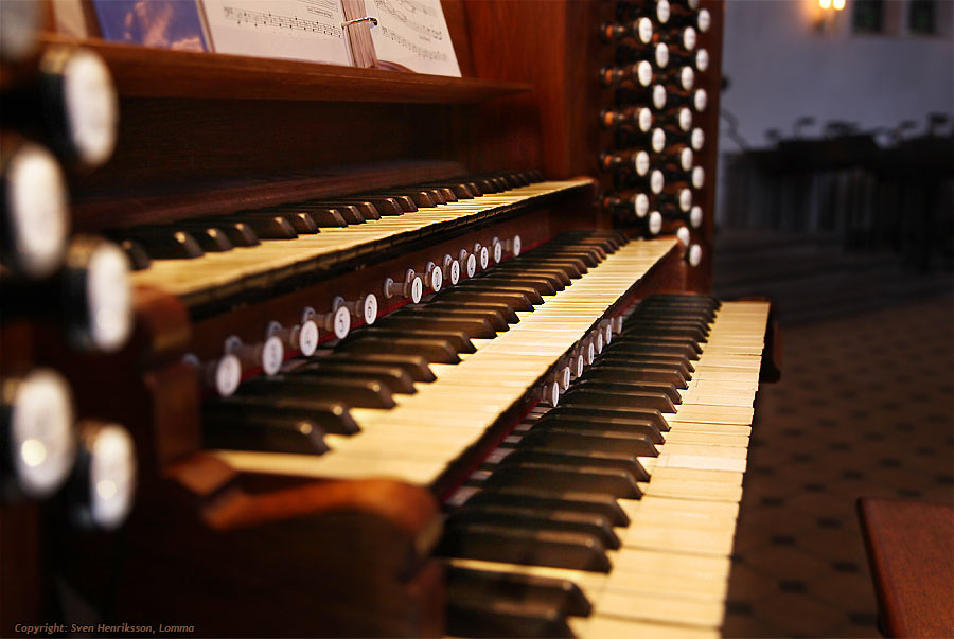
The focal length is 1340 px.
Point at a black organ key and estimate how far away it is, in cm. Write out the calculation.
Location: (526, 547)
Endpoints: (443, 538), (608, 557)
Span in pixels = √((608 - 443)² + (557 - 538)²) = 166 px
Actual span ≈ 8.5 cm
Distance from the camera = focal length · actual span / span in pixels = 1340 · 8.5 / 166 = 68.6 cm
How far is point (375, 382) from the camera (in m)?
0.688
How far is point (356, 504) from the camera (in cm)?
57.5
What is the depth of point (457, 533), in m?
0.698
